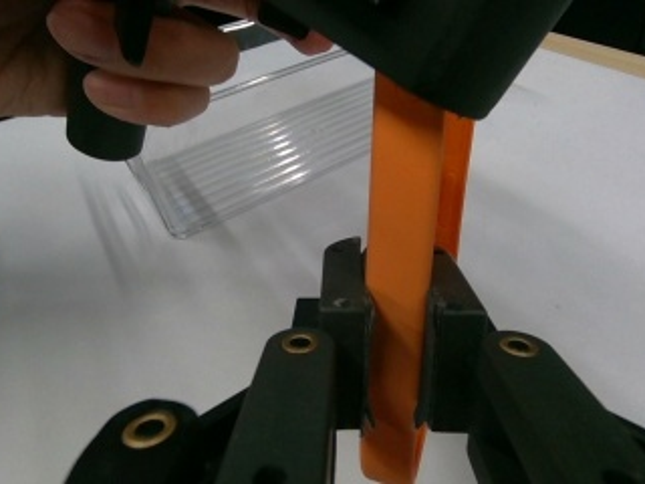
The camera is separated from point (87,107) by 160 mm.
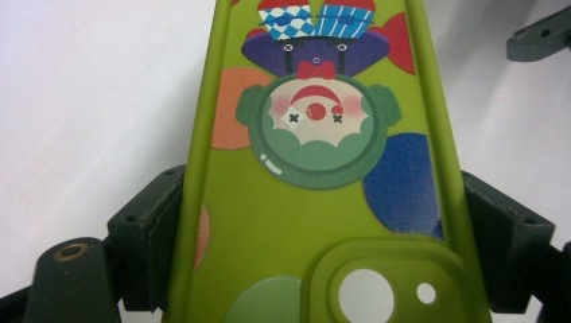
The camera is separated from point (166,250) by 72 mm.
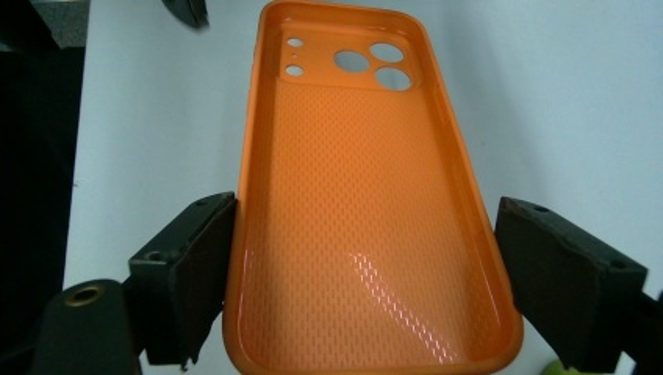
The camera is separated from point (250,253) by 92 mm.
